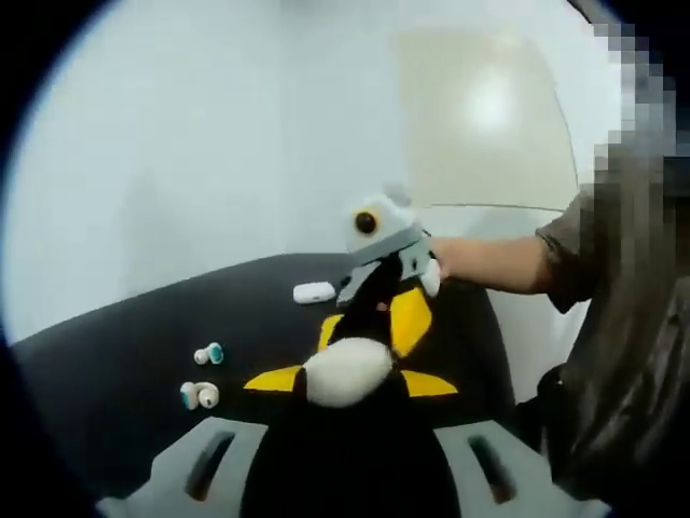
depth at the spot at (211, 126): 21 inches
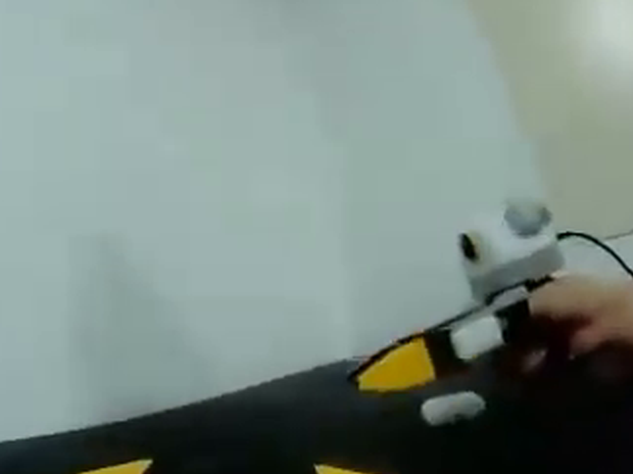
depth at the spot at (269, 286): 32 inches
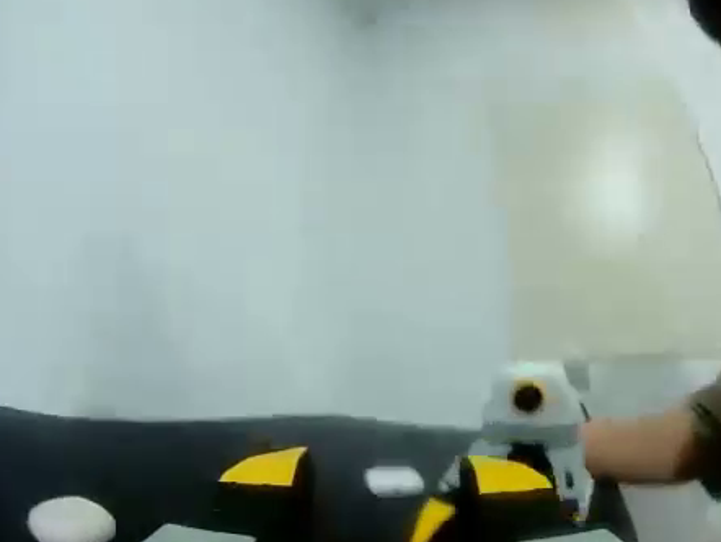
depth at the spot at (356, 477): 14 inches
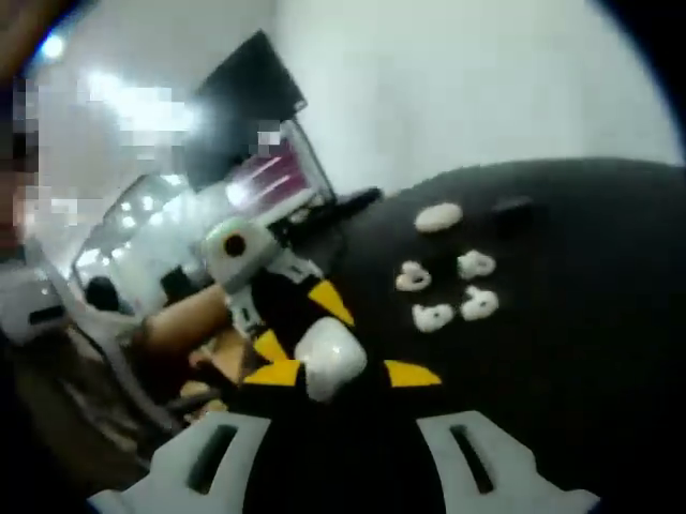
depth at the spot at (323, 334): 5 inches
